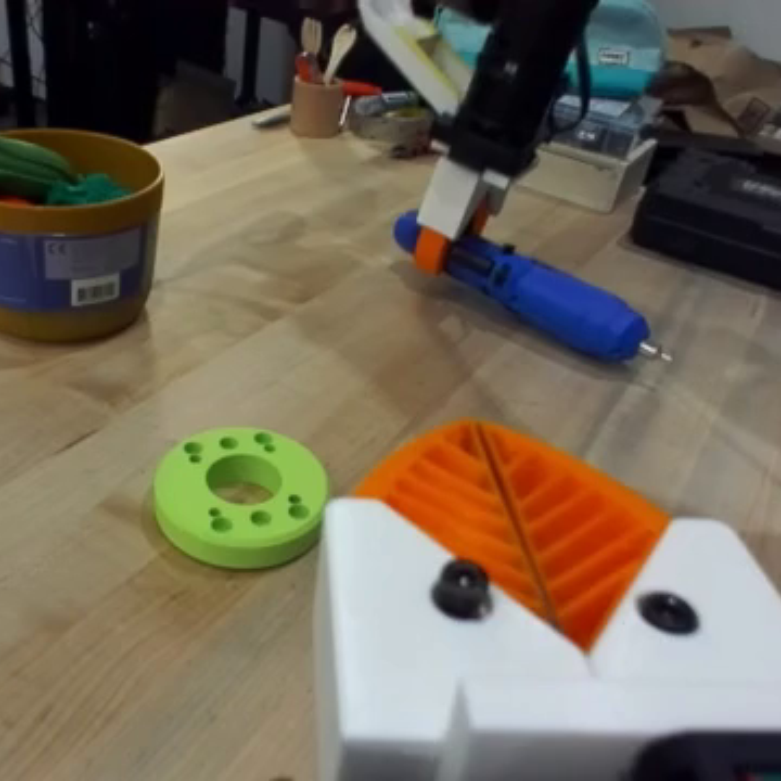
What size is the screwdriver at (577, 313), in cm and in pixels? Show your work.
Real span ~ 17.0 cm
Endpoints: (450, 250), (669, 359)
Span in pixels = sqrt((669 - 450)**2 + (359 - 250)**2) = 245 px
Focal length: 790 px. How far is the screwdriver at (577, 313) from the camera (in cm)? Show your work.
Depth = focal length * real span / span in pixels = 790 * 17.0 / 245 = 54.8 cm
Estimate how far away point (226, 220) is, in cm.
65.8
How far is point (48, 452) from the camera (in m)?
0.409
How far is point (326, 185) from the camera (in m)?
0.746
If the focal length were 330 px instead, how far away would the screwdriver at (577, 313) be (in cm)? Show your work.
Depth = focal length * real span / span in pixels = 330 * 17.0 / 245 = 22.9 cm
